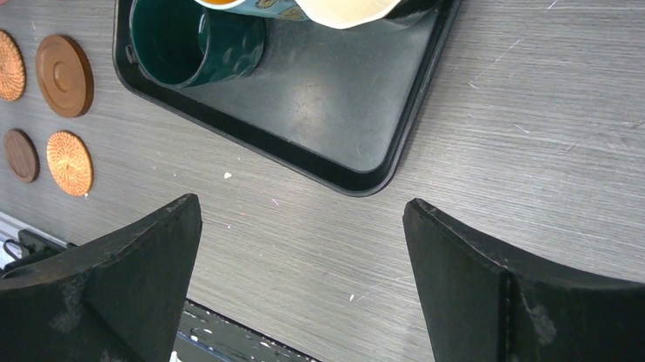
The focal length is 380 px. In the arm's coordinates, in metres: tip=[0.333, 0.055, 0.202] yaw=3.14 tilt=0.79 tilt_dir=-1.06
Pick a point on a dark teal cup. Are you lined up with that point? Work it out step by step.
Dark teal cup: at (220, 49)
Where the gripper would land, going straight down: (399, 142)
Offset right in the image ≈ -0.136 m
Offset up in the image ≈ 0.072 m
Image right, in the arm's axes = (cos(yaw), sin(yaw)) = (cos(3.14), sin(3.14)) = (-1.000, 0.002)
Image up, in the arm's axes = (-sin(yaw), cos(yaw)) = (-0.002, -1.000)
Move = offset right * image right + offset up * image up = -0.136 * (-1.000, 0.002) + 0.072 * (-0.002, -1.000) = (0.136, -0.072) m
Goal = tip + move = (0.333, 0.055) + (0.136, -0.072) = (0.469, -0.017) m
Length of the move = sqrt(0.136^2 + (-0.072)^2) = 0.154 m
Lined up (within 0.02 m)? 0.154 >= 0.02, so no
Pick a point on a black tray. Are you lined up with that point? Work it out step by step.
Black tray: at (320, 112)
Where the gripper would land, going straight down: (399, 142)
Offset right in the image ≈ -0.079 m
Offset up in the image ≈ 0.018 m
Image right, in the arm's axes = (cos(yaw), sin(yaw)) = (cos(3.14), sin(3.14)) = (-1.000, 0.002)
Image up, in the arm's axes = (-sin(yaw), cos(yaw)) = (-0.002, -1.000)
Move = offset right * image right + offset up * image up = -0.079 * (-1.000, 0.002) + 0.018 * (-0.002, -1.000) = (0.079, -0.018) m
Goal = tip + move = (0.333, 0.055) + (0.079, -0.018) = (0.412, 0.037) m
Length of the move = sqrt(0.079^2 + (-0.018)^2) = 0.081 m
Lined up (within 0.02 m)? 0.081 >= 0.02, so no
